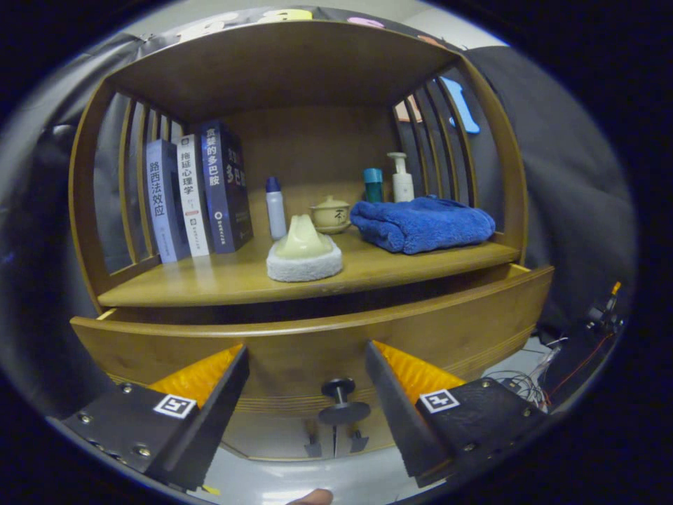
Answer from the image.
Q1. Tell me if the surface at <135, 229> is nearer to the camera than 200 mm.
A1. No.

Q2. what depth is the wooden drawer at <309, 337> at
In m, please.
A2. 0.139 m.

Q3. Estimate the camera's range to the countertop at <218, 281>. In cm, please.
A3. 21.8 cm.

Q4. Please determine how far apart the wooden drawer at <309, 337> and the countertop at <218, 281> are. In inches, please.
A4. 5.4 in.

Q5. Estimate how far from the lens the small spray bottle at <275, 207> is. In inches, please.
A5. 16.8 in.

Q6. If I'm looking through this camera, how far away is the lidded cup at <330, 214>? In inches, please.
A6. 17.4 in.

